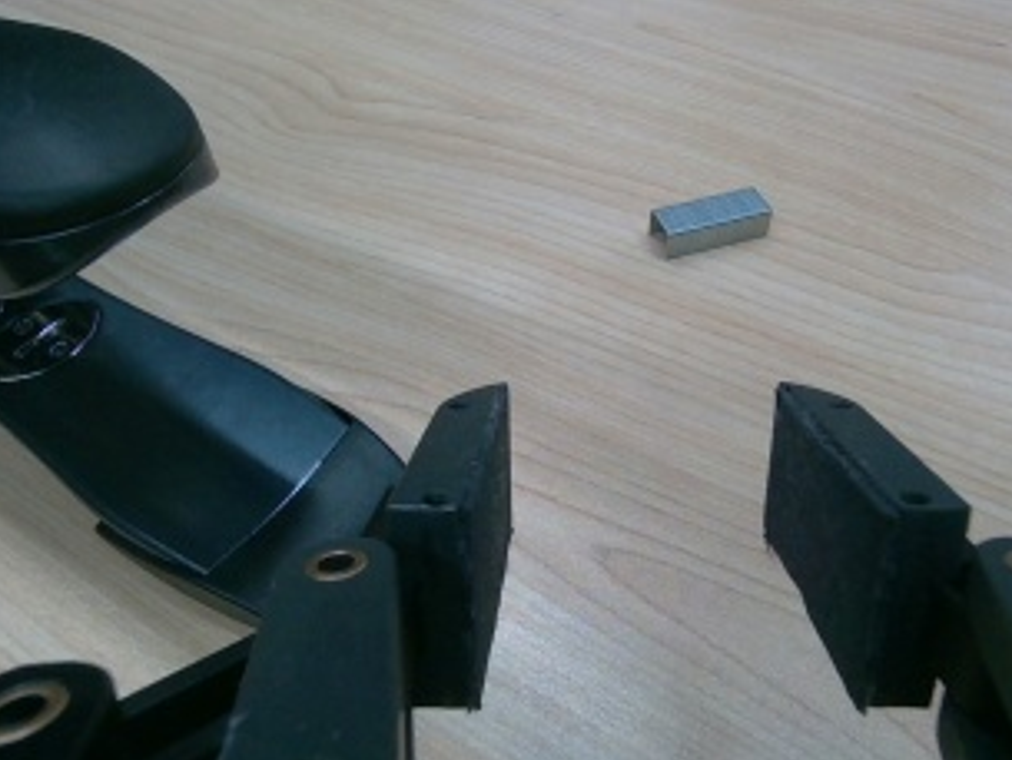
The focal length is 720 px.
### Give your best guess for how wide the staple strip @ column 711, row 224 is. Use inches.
0.6 inches.

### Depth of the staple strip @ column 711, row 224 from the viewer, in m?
0.212 metres.

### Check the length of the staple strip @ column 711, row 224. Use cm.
3.6 centimetres.

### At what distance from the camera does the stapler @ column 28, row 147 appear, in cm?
8.1 centimetres.

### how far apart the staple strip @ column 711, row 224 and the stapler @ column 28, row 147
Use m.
0.168 metres.

